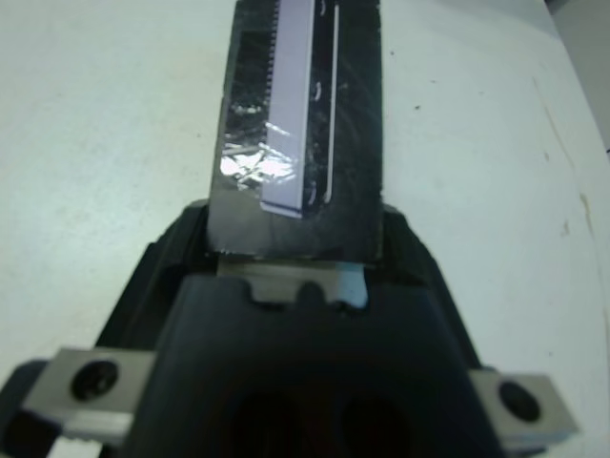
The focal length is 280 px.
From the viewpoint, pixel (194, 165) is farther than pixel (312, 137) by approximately 3.1 cm.
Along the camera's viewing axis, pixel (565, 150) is 18.5 cm out.
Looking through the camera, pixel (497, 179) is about 16.2 cm away.
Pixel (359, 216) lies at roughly 8.8 cm from the camera.
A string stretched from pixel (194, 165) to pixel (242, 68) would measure 4.6 cm.
